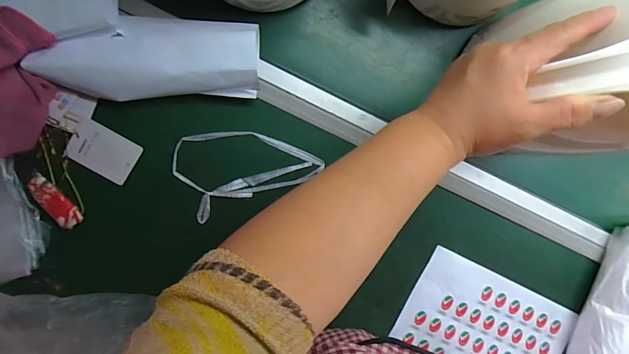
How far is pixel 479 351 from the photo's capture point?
0.475 m

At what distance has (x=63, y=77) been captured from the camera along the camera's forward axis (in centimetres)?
37.1

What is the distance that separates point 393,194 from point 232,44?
0.740 feet

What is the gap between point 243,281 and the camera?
0.221 metres

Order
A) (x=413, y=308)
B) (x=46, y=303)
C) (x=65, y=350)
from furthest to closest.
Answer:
(x=413, y=308) > (x=46, y=303) > (x=65, y=350)

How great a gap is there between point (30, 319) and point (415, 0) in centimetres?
51.4

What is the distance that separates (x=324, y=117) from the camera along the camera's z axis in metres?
0.428

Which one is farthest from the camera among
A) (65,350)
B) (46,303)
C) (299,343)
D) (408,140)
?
(46,303)

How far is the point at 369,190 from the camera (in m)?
0.250

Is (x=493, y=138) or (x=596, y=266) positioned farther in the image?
(x=596, y=266)

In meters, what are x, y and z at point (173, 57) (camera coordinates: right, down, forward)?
(-0.140, -0.119, 0.357)

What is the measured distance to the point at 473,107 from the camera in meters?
0.254

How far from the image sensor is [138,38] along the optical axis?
0.362 m

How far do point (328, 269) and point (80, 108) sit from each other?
338mm

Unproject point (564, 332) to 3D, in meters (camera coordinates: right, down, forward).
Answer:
(0.336, 0.209, 0.485)

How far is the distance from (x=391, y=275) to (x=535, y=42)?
31.4 centimetres

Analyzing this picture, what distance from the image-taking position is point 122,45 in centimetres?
36.0

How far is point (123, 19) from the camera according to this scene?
1.209 ft

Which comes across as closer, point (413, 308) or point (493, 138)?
point (493, 138)

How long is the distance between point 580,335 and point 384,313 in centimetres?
26.2

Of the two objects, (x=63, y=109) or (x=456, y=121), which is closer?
(x=456, y=121)

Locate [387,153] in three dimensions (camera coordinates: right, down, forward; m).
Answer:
(0.052, -0.017, 0.260)

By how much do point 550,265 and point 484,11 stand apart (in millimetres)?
334
